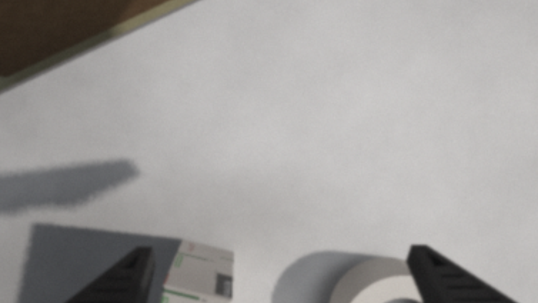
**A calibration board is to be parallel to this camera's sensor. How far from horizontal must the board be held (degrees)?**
8

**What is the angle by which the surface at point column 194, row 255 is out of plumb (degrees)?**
0

